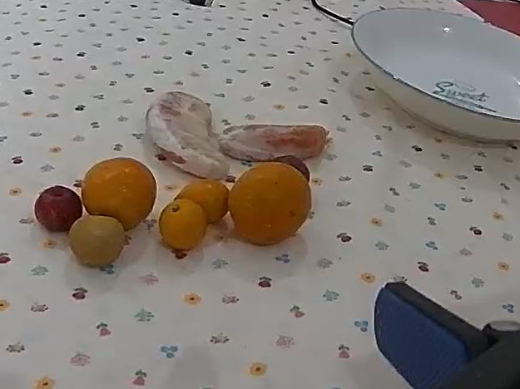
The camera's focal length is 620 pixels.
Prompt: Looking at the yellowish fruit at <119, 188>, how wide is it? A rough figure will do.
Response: Approximately 39 mm.

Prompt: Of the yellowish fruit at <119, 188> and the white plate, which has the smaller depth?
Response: The yellowish fruit, I think.

